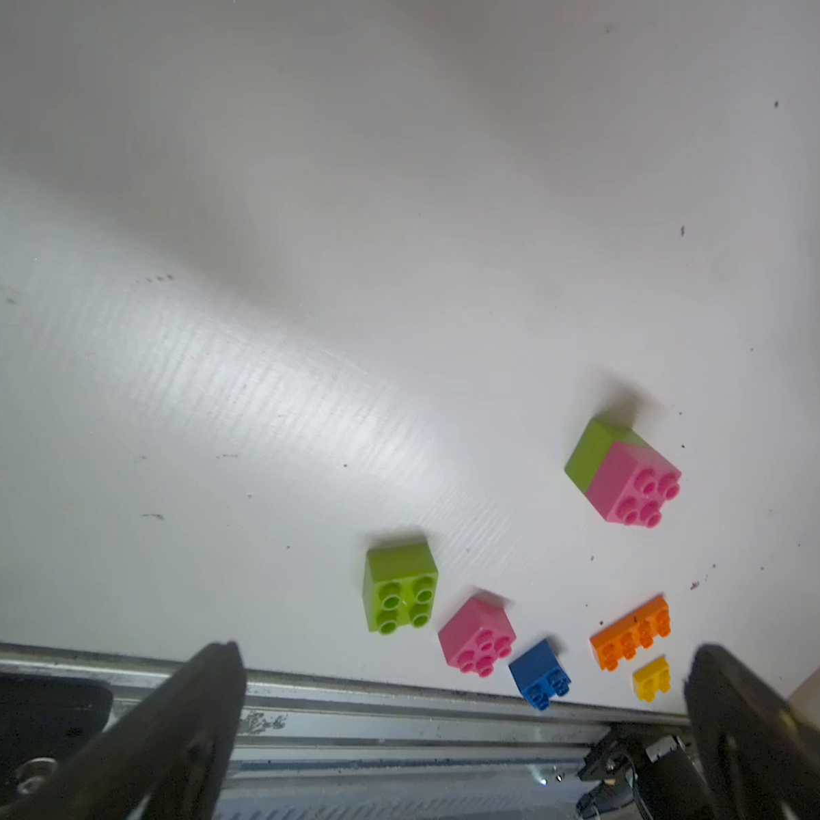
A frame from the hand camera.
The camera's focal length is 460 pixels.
Does the left half of the photo contain more or less of the blue brick near (542, 681) than the right half?
Less
After swapping the lime brick near (401, 576) with the blue brick near (542, 681), is the lime brick near (401, 576) on the left or right side of the blue brick near (542, 681), as seen by the camera?
Right
